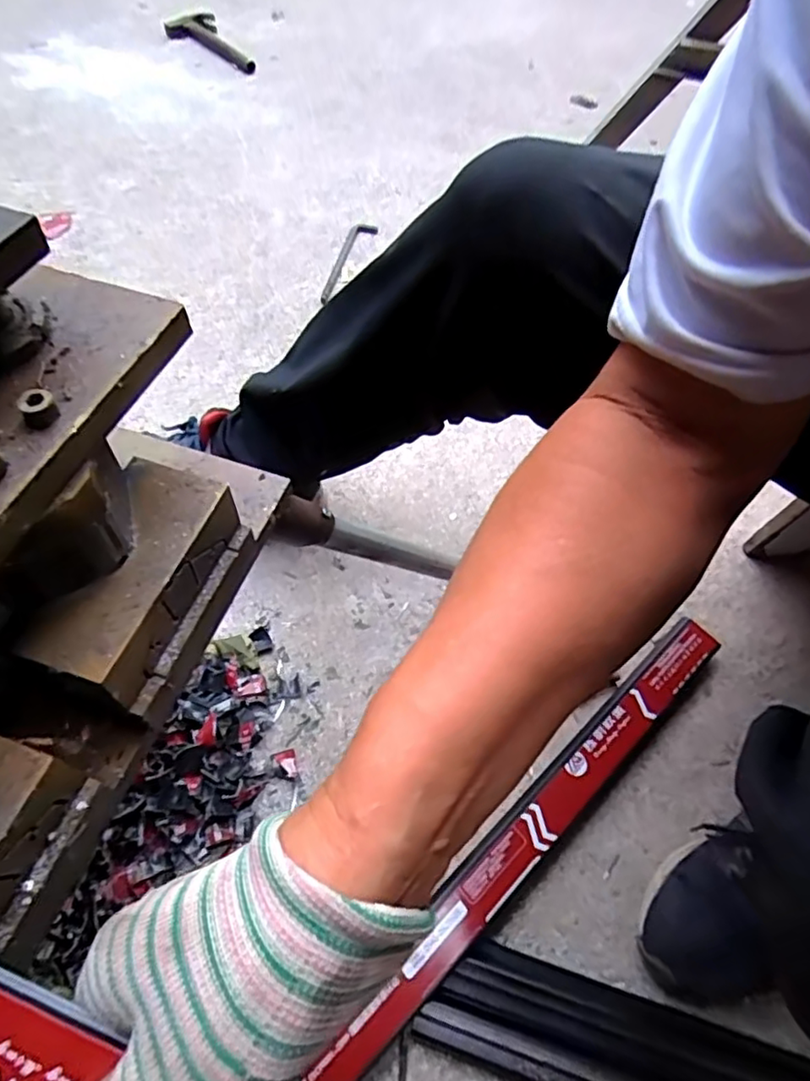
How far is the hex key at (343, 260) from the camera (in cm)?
101.3
